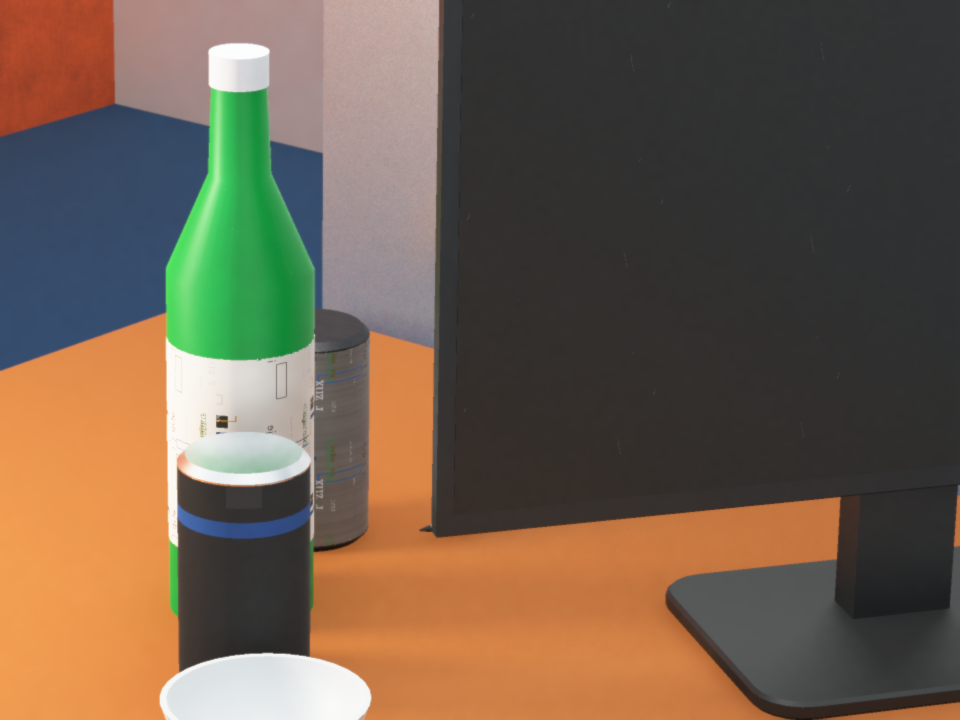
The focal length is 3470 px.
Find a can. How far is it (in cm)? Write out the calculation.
Pixel: (243, 547)
Opposite edges: (243, 432), (245, 654)
Apparent size = √((245 - 243)² + (654 - 432)²) = 222 px
True size ≈ 11.1 cm
Depth = focal length × true size / apparent size = 3470 × 11.1 / 222 = 173.5 cm
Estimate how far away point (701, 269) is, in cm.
170.4
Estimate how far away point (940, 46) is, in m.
1.703
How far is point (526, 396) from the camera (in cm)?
169.8
